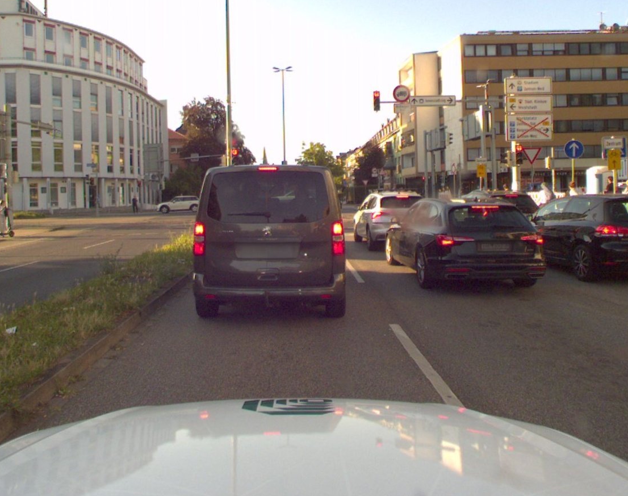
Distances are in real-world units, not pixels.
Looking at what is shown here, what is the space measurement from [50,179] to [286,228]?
60.9m

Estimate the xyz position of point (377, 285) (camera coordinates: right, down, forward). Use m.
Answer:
(0.99, 0.57, 9.16)

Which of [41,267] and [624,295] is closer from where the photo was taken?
[624,295]

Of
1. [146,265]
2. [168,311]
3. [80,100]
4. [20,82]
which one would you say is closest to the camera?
[168,311]

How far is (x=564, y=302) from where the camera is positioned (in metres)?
7.76

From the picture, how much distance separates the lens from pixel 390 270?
36.0ft

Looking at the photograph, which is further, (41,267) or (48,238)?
(48,238)

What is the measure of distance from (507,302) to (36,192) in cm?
6082

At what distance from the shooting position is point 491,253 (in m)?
8.19

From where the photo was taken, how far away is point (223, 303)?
23.1 ft

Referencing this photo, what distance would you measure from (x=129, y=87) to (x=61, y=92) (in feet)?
37.0

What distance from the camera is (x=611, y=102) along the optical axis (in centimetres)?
6326

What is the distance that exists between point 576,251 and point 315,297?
565cm

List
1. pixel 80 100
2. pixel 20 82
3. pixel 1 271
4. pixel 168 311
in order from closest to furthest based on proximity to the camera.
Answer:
pixel 168 311
pixel 1 271
pixel 20 82
pixel 80 100

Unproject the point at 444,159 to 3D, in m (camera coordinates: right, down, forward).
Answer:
(15.50, -10.85, 67.29)

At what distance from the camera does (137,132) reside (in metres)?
70.7

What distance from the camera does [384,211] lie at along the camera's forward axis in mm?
14067

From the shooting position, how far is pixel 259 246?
6.38 metres

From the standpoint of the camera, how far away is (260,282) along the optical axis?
6378mm

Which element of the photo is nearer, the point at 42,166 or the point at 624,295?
the point at 624,295

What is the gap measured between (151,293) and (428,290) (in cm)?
417

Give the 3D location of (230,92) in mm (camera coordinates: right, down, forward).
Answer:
(-3461, -6210, 21522)

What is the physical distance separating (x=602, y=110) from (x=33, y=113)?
61777mm
